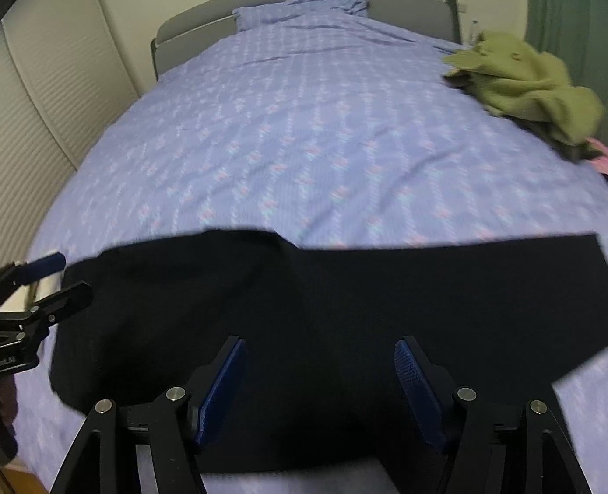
As far as I can tell, the spot at (x=423, y=199) is thirty-six centimetres from the camera.
In terms of distance to the camera, between the spot at (x=224, y=108) and the spot at (x=116, y=312) the larger belongs to the spot at (x=224, y=108).
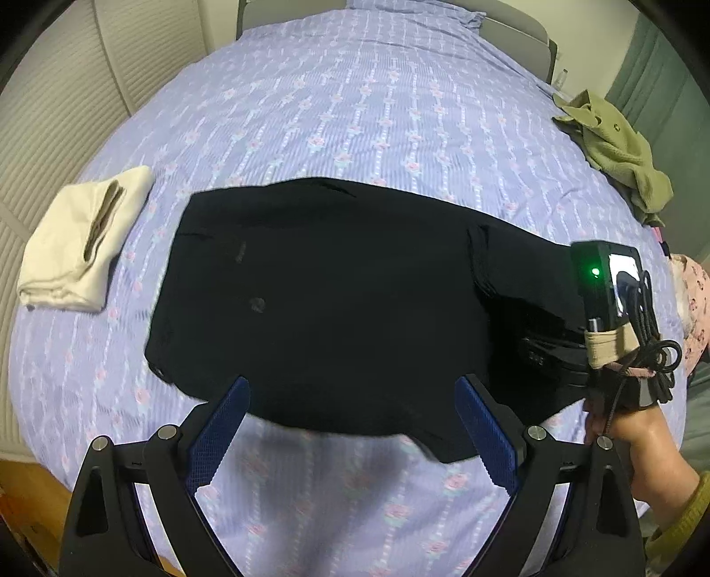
As far as I can tell, the spot at (x=522, y=455) is six centimetres from the camera.
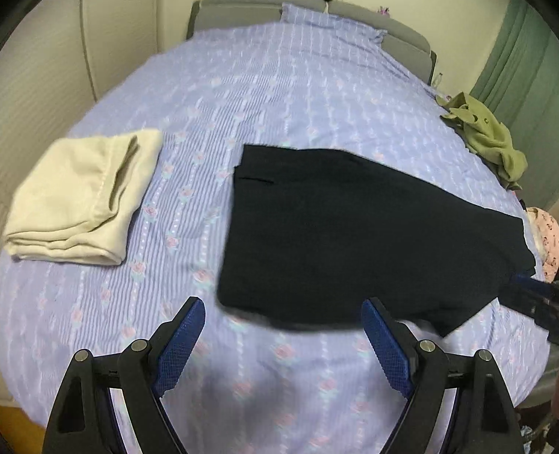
As far as I can tell, the spot at (x=256, y=303) is twenty-two centimetres from the camera.
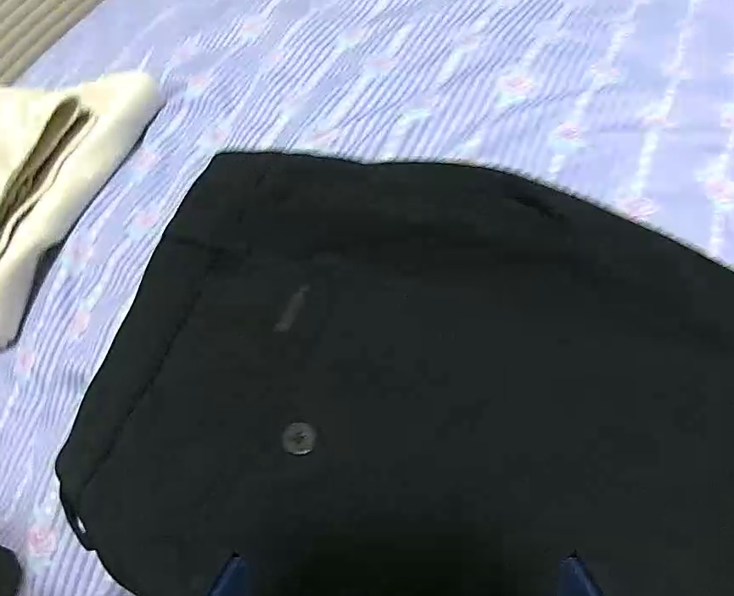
As far as I can tell, the spot at (x=270, y=65) is forty centimetres from the camera.
